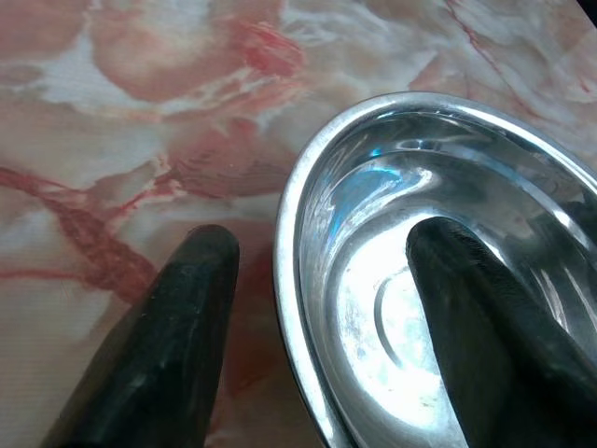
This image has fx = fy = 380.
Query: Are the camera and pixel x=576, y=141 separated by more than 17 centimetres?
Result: Yes
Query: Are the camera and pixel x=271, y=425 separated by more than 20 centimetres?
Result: No
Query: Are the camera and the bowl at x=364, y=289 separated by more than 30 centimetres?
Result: No
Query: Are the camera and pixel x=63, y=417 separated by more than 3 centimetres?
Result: Yes
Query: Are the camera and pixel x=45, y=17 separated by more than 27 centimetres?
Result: No
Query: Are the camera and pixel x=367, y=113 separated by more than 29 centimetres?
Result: No
